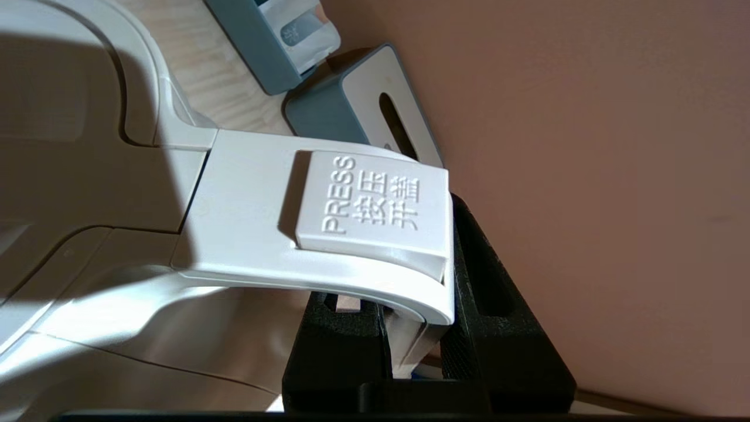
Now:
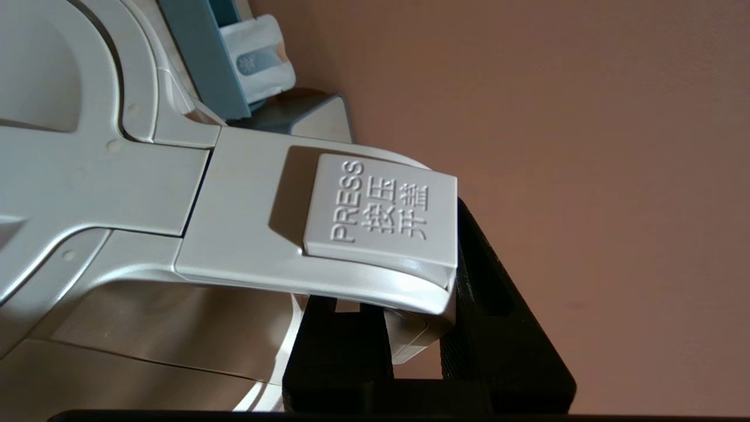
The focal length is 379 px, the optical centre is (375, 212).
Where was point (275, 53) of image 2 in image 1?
[314, 16]
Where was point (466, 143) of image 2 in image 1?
[534, 55]
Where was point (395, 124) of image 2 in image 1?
[452, 58]
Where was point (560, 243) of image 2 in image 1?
[680, 145]
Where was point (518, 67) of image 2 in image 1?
out of view
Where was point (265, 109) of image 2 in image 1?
[316, 72]
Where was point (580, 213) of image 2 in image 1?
[701, 98]
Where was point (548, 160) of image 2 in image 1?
[642, 44]
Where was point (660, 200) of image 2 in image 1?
out of view
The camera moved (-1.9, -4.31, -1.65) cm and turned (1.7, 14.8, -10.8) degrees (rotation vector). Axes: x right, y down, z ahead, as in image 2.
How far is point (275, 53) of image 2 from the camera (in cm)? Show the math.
In image 1: (314, 16)
Lens distortion: small
Corrected for the turn = (314, 16) rotated by (-1.7, -14.8, 10.8) degrees = (250, 0)
Disparity in y = 0 - 53 = -53 px
Pixels from centre = 0 - 212 = -212 px
Depth = (focal length · move down - pixels from centre · move ahead) / disparity = (379 · (-4.31) - (-212) · (-1.65)) / (-53) = (-1633.49 - 349.8) / (-53) = -1983.29 / (-53) = 37.4 cm
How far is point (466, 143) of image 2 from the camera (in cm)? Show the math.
In image 1: (534, 55)
Lens distortion: small
Corrected for the turn = (534, 55) rotated by (-1.7, -14.8, 10.8) degrees = (450, 100)
Disparity in y = 100 - 143 = -43 px
Pixels from centre = 100 - 212 = -112 px
Depth = (focal length · move down - pixels from centre · move ahead) / disparity = (379 · (-4.31) - (-112) · (-1.65)) / (-43) = (-1633.49 - 184.8) / (-43) = -1818.29 / (-43) = 42.3 cm
